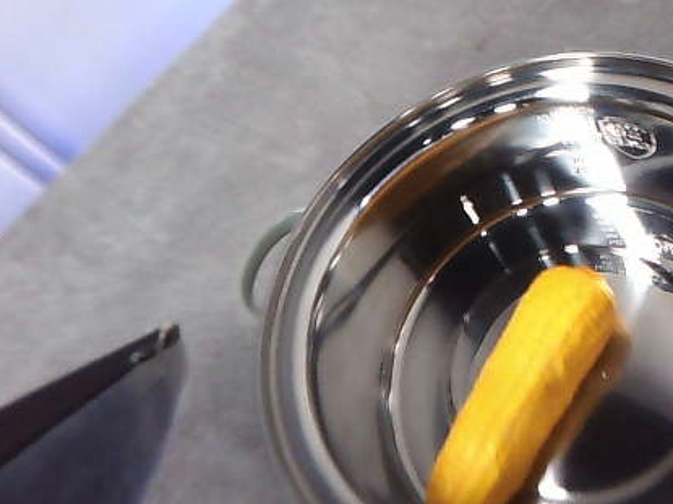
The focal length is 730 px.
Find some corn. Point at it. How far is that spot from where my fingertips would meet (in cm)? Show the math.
Where the fingertips would meet: pixel (443, 344), depth ≈ 13.4 cm
Corn: pixel (563, 323), depth ≈ 32.5 cm
Forward = object depth - fingertip depth = 32.5 - 13.4 = 19.1 cm
Right of the fingertips ≈ 5.3 cm
Down from the fingertips ≈ 2.7 cm
Straight-line distance = √(forward² + right² + down²) = √(19.1² + 5.3² + 2.7²) = 20.0 cm
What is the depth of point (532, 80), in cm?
34.4
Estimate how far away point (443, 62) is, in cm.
59.5
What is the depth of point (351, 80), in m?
0.629
